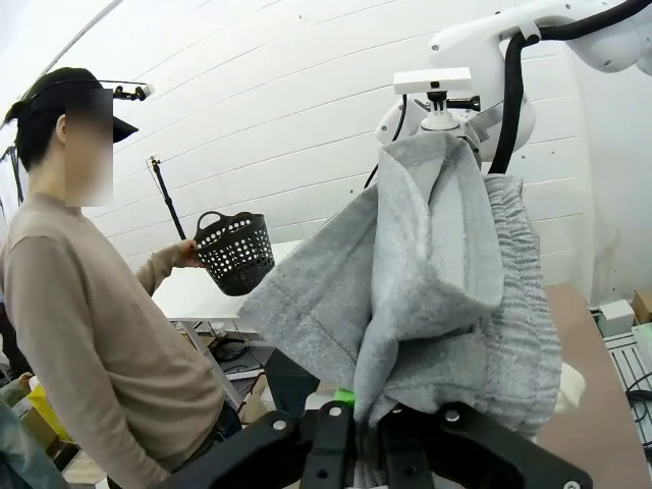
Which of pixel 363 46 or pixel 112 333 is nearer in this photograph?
pixel 112 333

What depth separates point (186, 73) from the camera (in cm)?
181.7

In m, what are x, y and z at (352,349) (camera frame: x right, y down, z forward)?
(0.010, 0.035, 0.125)

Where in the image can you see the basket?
(236, 251)

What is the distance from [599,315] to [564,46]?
1.266 metres

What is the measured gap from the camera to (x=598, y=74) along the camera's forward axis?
1.215m

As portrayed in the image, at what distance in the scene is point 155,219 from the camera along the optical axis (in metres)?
2.356

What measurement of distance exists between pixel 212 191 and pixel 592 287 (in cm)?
225.1

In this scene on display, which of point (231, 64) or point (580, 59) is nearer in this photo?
point (580, 59)

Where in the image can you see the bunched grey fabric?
(427, 295)

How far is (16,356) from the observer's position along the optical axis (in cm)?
240.5

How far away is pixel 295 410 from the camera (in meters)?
1.317

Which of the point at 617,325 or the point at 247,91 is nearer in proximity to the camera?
the point at 617,325

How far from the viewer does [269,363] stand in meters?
1.386

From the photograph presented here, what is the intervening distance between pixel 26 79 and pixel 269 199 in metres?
2.410

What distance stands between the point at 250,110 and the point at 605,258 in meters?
2.050

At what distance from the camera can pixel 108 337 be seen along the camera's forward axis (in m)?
0.506

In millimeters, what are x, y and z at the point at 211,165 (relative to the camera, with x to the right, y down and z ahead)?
(-654, -483, 2039)

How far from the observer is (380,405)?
10.9 centimetres
